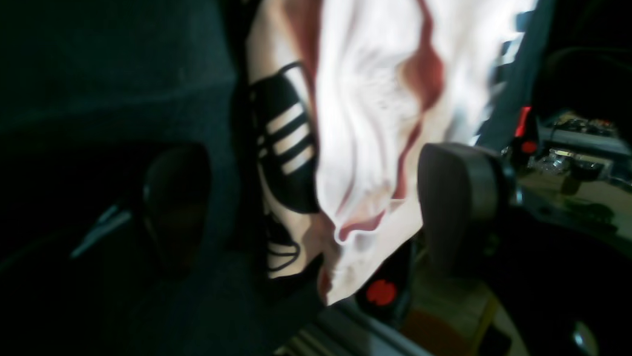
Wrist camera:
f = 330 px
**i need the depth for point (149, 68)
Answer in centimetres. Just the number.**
11

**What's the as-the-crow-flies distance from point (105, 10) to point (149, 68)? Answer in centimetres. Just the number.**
2

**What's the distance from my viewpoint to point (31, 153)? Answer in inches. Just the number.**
4

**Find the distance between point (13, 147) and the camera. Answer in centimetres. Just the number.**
9

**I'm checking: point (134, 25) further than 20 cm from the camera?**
no

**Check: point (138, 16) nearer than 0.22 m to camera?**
yes

